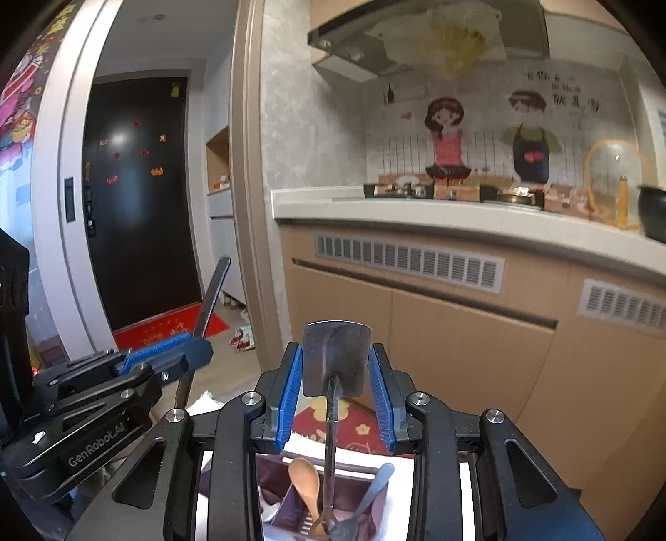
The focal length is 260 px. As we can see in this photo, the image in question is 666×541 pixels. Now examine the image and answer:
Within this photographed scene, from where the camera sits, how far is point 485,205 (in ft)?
1.427

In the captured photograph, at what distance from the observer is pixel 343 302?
841mm

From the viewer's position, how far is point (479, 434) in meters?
0.067

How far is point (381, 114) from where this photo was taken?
1109 millimetres

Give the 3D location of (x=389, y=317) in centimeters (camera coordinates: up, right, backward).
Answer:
(-10.2, 16.0, -71.8)

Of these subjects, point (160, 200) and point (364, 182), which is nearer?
point (364, 182)

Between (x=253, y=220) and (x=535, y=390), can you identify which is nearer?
(x=535, y=390)

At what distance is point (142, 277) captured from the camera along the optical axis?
5.820 ft

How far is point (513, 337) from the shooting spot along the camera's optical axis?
0.468 meters

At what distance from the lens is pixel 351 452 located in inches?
12.74

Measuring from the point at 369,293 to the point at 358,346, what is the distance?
632 mm

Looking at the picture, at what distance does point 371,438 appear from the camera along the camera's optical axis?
857 millimetres

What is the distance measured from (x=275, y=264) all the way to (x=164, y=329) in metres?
1.412

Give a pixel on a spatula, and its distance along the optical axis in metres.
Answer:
(336, 360), 0.121 metres

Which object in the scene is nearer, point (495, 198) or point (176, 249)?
point (495, 198)

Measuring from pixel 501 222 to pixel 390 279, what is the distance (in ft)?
1.111

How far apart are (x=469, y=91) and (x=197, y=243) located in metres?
2.212

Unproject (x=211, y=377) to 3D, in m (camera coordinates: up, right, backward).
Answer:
(-0.526, -0.673, -1.228)
